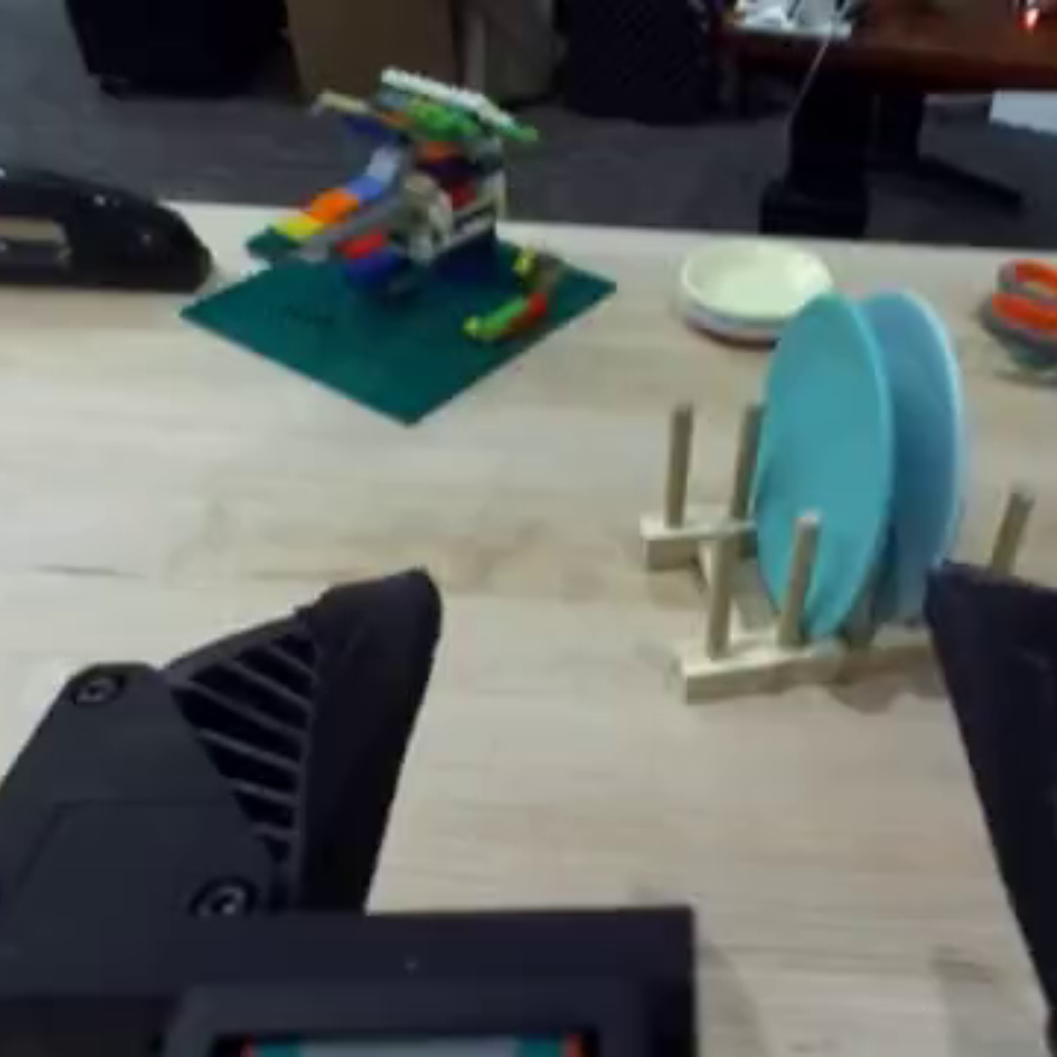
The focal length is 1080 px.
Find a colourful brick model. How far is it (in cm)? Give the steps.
Pixel: (409, 280)
Edges: (339, 388), (517, 122)
Size in the image = √((517 - 339)² + (388 - 122)²) = 320 px
Real size ≈ 15.4 cm
Depth = focal length × real size / size in the image = 1080 × 15.4 / 320 = 52.0 cm
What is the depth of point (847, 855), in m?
0.33
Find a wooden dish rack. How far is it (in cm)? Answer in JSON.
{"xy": [758, 670], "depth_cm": 36.8}
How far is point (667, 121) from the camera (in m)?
3.10
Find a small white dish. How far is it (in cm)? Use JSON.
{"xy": [750, 289], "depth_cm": 56.3}
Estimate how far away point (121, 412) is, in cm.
48.6
